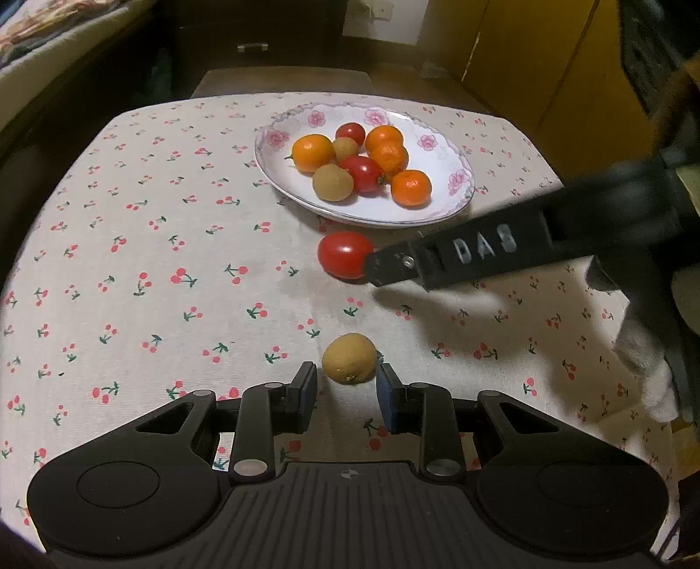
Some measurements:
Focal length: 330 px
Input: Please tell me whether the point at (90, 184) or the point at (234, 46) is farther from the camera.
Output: The point at (234, 46).
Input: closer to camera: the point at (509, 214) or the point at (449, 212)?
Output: The point at (509, 214).
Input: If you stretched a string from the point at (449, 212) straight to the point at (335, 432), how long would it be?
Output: Around 16.7 cm.
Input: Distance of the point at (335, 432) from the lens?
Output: Around 16.6 cm.
